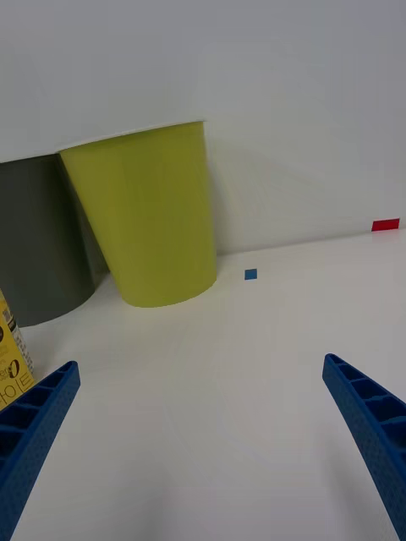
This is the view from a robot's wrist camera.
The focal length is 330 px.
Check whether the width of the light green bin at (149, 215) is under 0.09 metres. no
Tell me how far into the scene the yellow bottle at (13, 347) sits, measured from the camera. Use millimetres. 323 millimetres
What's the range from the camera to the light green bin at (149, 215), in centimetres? 41.2 centimetres
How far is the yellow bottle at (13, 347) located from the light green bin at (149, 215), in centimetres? 20.7 centimetres
